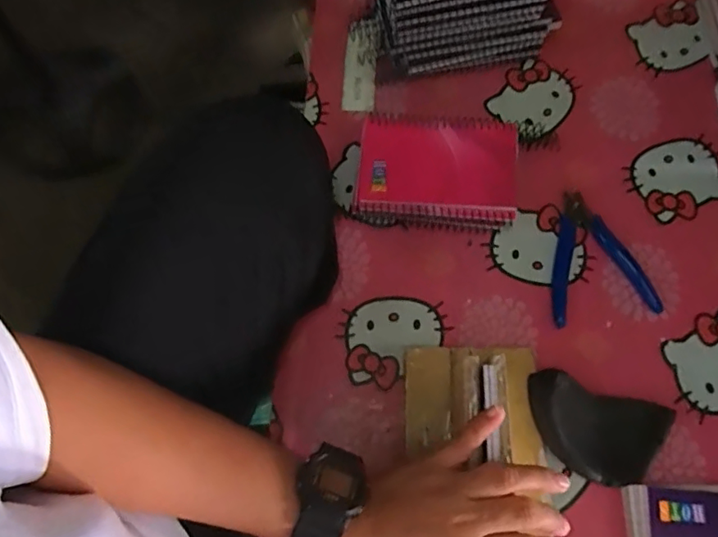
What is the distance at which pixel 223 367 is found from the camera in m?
0.380

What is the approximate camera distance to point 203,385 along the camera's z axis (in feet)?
1.241

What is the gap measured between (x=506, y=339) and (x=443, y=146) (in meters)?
0.172

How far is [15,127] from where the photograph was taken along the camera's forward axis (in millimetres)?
1608

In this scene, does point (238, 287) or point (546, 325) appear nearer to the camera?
point (238, 287)

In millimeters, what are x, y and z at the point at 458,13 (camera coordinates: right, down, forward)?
(84, -216, 476)

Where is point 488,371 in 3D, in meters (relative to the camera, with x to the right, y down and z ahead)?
(0.084, 0.067, 0.364)

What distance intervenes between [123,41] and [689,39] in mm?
1402

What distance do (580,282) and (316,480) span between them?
0.279 metres

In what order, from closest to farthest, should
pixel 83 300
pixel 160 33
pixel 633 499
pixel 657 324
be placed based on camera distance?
pixel 83 300
pixel 633 499
pixel 657 324
pixel 160 33

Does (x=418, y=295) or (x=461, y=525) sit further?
(x=418, y=295)

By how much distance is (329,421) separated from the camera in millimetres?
439

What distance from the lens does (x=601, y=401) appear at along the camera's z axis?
427 millimetres

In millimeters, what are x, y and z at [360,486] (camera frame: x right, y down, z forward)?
(1, 131, 337)

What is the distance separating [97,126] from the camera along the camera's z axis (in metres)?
1.606

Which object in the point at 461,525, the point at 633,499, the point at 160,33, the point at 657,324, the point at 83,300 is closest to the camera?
the point at 461,525

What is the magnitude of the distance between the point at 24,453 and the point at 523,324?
356 mm

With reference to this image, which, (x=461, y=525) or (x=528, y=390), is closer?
(x=461, y=525)

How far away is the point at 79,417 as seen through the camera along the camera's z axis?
30.4cm

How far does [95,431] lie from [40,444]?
0.087ft

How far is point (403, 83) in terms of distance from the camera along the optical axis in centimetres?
54.5

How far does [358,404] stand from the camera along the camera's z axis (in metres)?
0.444

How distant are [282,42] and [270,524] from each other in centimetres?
150.2
